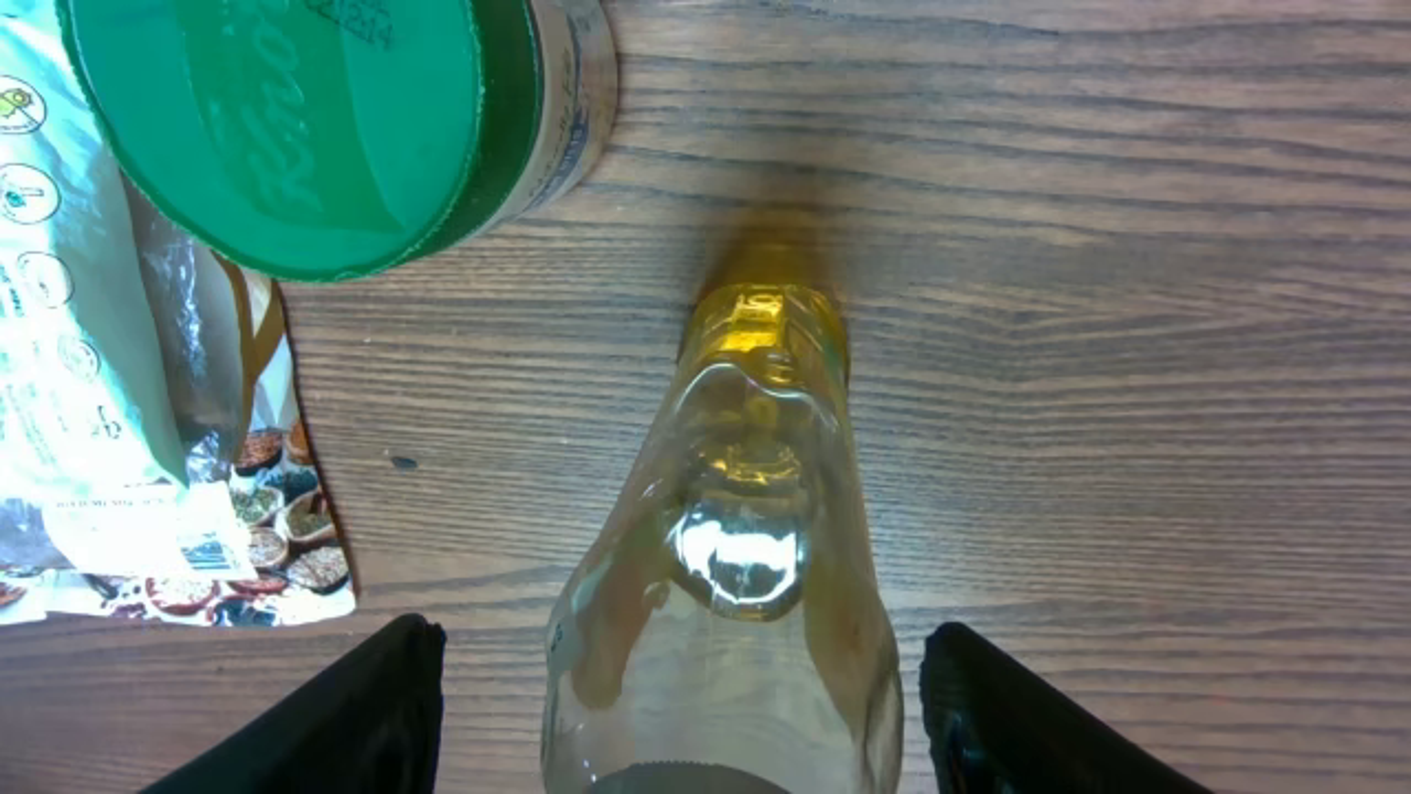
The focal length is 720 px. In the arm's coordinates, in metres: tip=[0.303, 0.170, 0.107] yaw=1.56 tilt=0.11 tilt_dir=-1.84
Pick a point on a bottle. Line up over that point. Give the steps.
Bottle: pixel (728, 684)
Spot straight below the gripper: (744, 359)
Error right in the image ≈ 0.005 m, after correcting for the viewing angle (in raw pixels, the point is left of the landing spot)
Error up in the image ≈ 0.010 m, after correcting for the viewing angle (in raw pixels, the point is below the landing spot)
Image right, in the arm's axes = (cos(yaw), sin(yaw)) = (cos(1.56), sin(1.56)) = (0.011, 1.000)
Image up, in the arm's axes = (-sin(yaw), cos(yaw)) = (-1.000, 0.011)
Move = error right × image right + error up × image up = 0.005 × (0.011, 1.000) + 0.010 × (-1.000, 0.011) = (-0.010, 0.005) m
Target = tip + move = (0.303, 0.170) + (-0.010, 0.005) = (0.293, 0.175) m
Distance to move = √((-0.010)² + 0.005²) = 0.011 m
Already lined up (within 0.02 m)? 0.011 < 0.02, so yes
